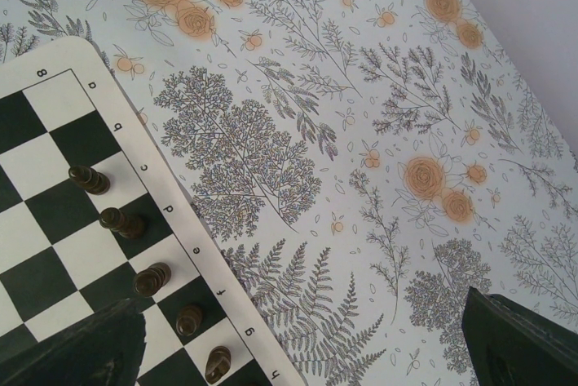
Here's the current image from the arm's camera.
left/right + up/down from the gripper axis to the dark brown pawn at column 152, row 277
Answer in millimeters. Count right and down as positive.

-97, 66

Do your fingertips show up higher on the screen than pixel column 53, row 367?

yes

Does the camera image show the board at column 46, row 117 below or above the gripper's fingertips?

above

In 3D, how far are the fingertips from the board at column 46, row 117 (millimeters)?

266

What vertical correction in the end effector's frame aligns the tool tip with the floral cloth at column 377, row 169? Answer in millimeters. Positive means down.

41

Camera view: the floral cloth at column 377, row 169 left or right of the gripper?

right

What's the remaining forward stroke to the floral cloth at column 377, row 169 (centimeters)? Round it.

22

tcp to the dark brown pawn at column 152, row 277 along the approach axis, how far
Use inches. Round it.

4

